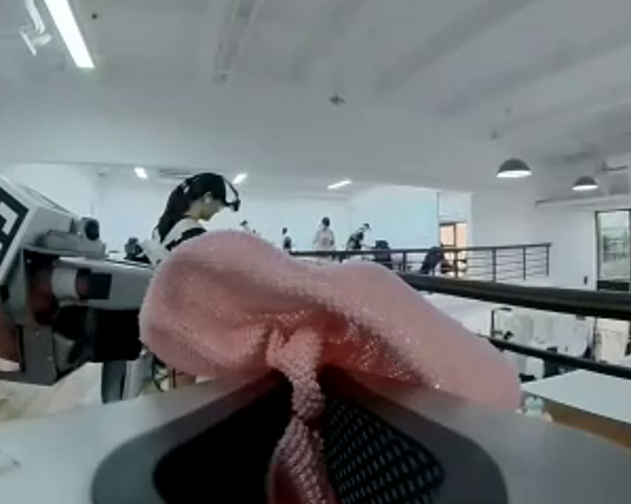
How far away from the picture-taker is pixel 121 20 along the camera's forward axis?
249.5 centimetres

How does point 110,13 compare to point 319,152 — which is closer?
point 110,13

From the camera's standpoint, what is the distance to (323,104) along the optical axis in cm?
457.9

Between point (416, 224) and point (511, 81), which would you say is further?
point (416, 224)

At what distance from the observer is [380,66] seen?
3.947 metres

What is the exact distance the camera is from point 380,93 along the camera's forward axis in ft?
15.449

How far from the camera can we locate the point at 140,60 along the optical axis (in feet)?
10.776

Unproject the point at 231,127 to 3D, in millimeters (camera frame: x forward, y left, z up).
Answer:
(4262, 1218, 1773)

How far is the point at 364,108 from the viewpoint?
4796mm

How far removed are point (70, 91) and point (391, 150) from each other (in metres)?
5.003

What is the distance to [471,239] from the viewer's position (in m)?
6.234

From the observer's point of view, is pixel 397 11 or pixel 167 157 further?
pixel 167 157

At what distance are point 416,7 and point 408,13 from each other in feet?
0.417

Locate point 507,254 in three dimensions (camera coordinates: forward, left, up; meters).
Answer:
(6.515, -4.276, -0.117)

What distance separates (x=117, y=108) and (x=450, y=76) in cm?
480.1

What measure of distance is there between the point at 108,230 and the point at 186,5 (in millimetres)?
4444

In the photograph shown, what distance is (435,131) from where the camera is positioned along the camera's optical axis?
5312 millimetres

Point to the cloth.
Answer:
[309,304]
